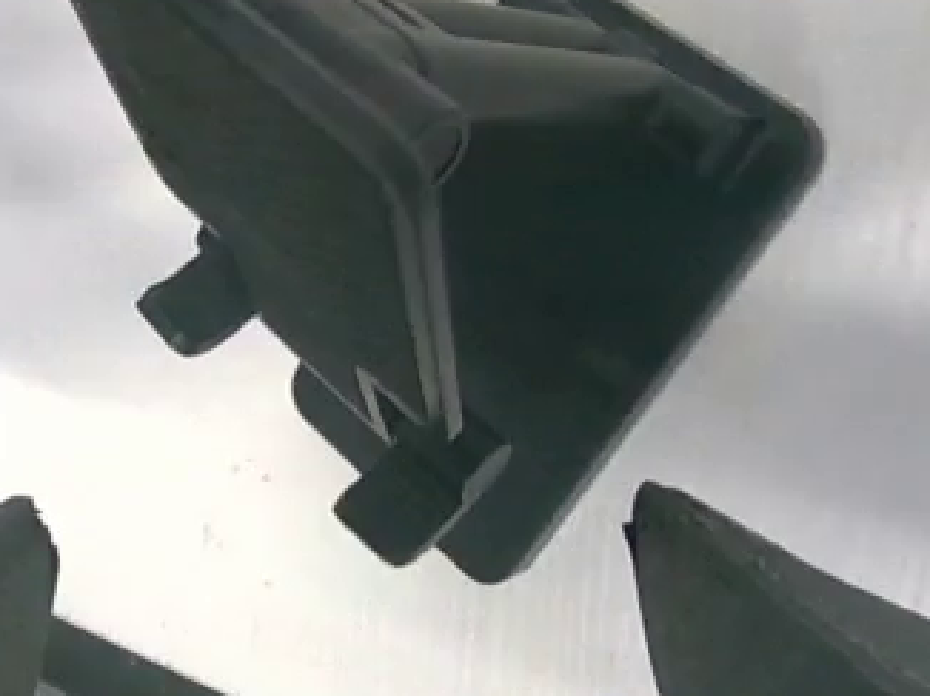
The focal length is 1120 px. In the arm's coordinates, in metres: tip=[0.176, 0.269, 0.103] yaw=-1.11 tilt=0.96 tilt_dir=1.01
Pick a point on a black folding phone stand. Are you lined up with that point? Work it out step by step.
Black folding phone stand: at (483, 209)
Going straight down, the gripper lands at: (478, 473)
Error right in the image ≈ -0.027 m
Error up in the image ≈ 0.043 m
Image right, in the arm's axes = (cos(yaw), sin(yaw)) = (cos(-1.11), sin(-1.11)) = (0.445, -0.896)
Image up, in the arm's axes = (-sin(yaw), cos(yaw)) = (0.896, 0.445)
Move = error right · image right + error up · image up = -0.027 · (0.445, -0.896) + 0.043 · (0.896, 0.445) = (0.027, 0.043) m
Goal = tip + move = (0.176, 0.269) + (0.027, 0.043) = (0.203, 0.312) m
Distance to move = √(0.027² + 0.043²) = 0.051 m
Lined up (within 0.02 m)? 0.051 ≥ 0.02, so no
